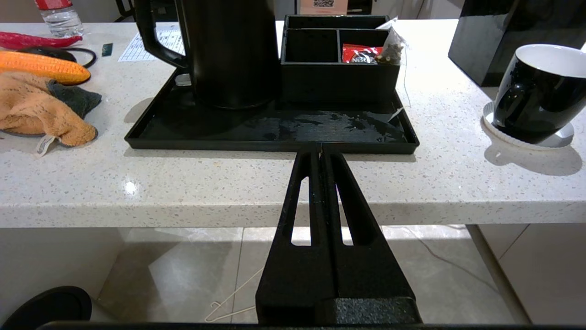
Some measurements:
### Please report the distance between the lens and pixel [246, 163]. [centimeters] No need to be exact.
34 cm

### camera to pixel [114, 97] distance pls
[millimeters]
457 mm

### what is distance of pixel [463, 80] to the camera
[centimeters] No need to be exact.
48 cm

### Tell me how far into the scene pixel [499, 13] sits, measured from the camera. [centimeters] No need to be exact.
43 cm

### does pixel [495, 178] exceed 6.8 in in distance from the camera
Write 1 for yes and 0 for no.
1

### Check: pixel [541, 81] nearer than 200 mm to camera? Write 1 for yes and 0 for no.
0

